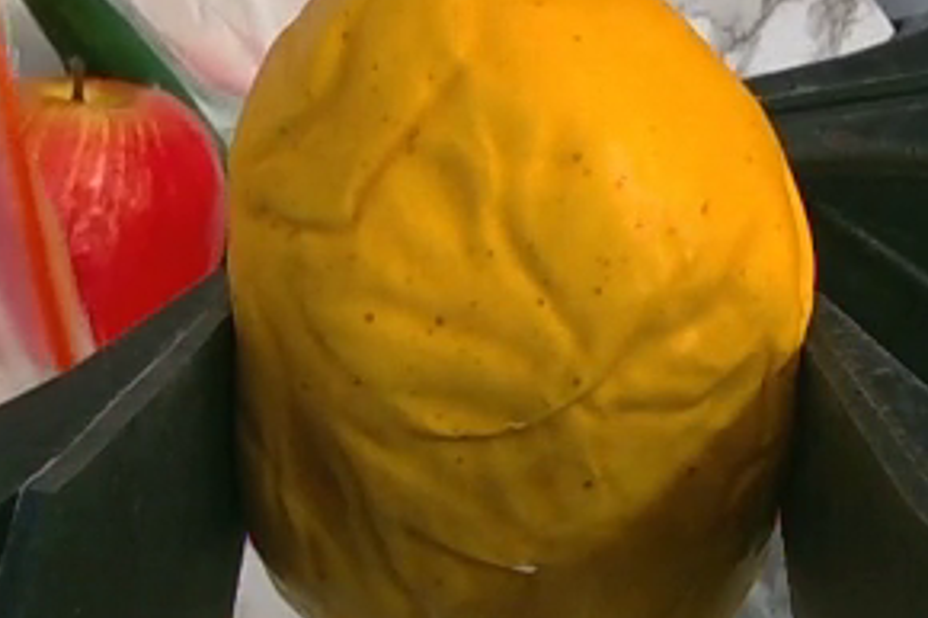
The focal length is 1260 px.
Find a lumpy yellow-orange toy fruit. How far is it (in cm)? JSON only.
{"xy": [510, 325], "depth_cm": 11.1}
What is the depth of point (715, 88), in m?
0.124
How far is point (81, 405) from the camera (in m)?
0.101
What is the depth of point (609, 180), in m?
0.112
